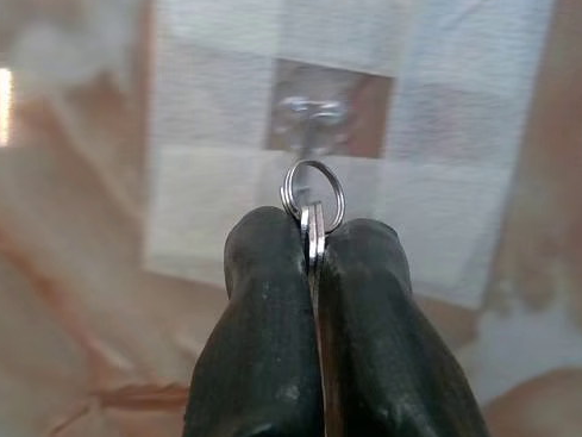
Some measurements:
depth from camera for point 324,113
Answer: 11.9 cm
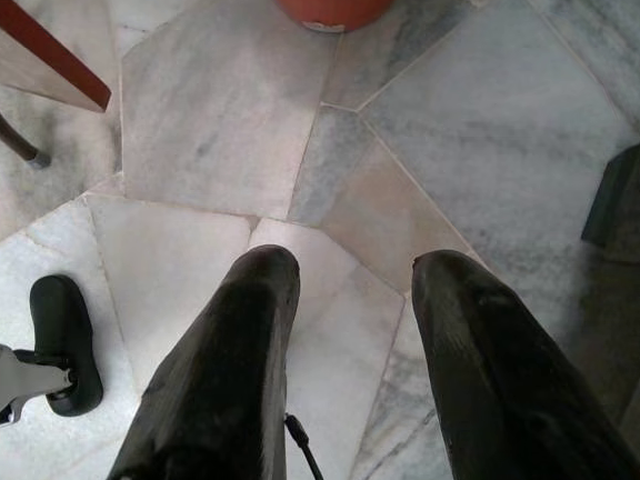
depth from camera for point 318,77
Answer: 63.6 cm
